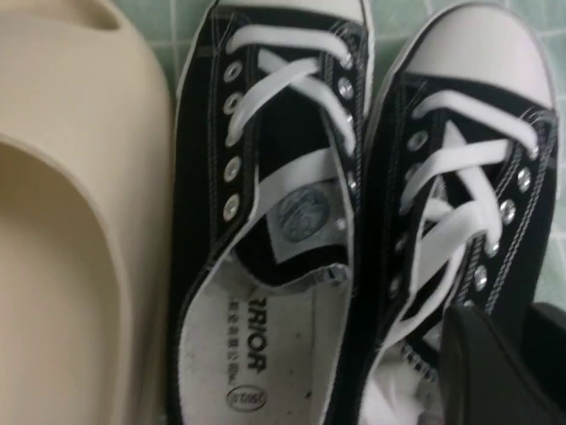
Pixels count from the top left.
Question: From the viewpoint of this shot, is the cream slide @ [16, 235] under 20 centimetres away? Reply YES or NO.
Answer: NO

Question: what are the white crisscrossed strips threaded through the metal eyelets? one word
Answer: laces

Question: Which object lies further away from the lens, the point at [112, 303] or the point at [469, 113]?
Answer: The point at [112, 303] is further.

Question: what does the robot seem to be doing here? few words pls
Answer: handling a pair of shoes

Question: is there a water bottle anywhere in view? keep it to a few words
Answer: no, no bottle in view

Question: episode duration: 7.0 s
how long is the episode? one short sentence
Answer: The episode lasts 7.0 s.

